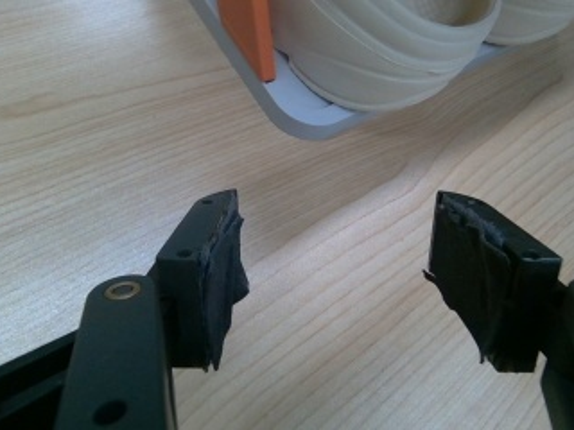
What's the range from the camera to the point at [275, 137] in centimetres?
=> approx. 18.0 cm
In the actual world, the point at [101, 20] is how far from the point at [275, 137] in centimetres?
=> approx. 9.5 cm
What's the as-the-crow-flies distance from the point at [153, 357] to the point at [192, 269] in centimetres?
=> approx. 2.0 cm
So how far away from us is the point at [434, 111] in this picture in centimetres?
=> approx. 21.3 cm
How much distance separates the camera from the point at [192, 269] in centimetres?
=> approx. 7.1 cm
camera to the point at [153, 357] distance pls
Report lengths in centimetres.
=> approx. 5.5 cm
